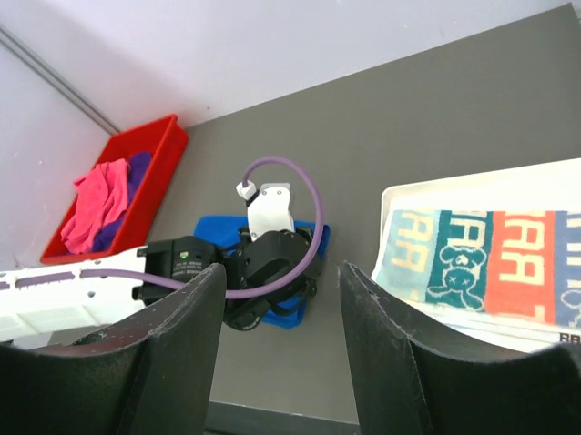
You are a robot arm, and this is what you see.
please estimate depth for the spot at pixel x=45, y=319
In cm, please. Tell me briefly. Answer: Around 32.4 cm.
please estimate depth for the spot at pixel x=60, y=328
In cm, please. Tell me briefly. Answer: Around 33.7 cm.
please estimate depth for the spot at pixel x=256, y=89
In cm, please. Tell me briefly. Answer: Around 90.7 cm.
